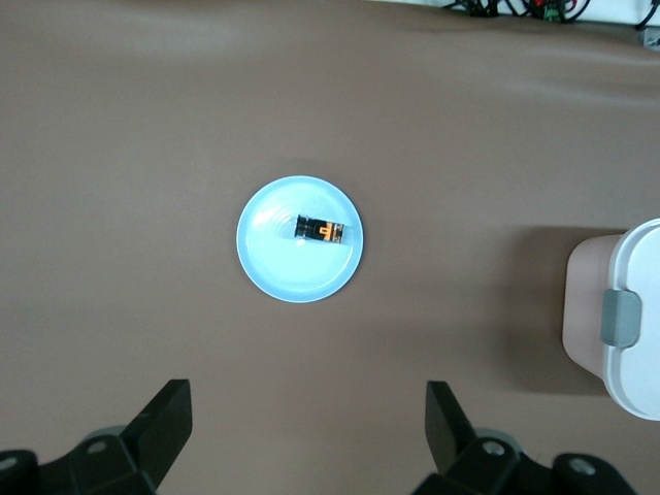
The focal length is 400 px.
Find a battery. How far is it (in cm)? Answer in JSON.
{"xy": [307, 227], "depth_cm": 56.7}
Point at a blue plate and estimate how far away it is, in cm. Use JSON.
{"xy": [294, 268], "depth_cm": 59.9}
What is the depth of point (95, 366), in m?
0.606
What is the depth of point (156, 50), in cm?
59.4
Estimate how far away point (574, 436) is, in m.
0.611
